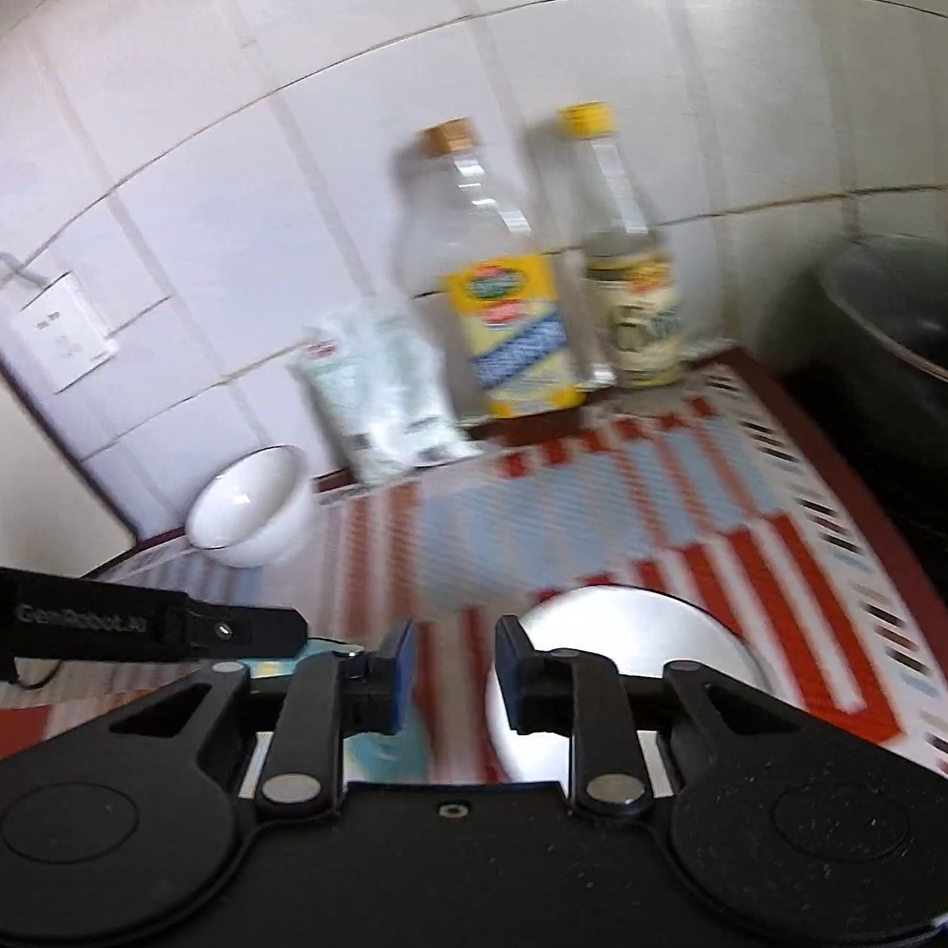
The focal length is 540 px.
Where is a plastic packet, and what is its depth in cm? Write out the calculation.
Pixel: (369, 363)
Edge pixels: (347, 309), (412, 469)
Size in the image = sqrt((412 - 347)^2 + (469 - 309)^2) = 173 px
Actual size ≈ 14.3 cm
Depth = focal length * actual size / size in the image = 540 * 14.3 / 173 = 44.6 cm
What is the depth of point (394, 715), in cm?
9.8
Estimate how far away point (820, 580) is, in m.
0.274
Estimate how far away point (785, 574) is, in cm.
28.7
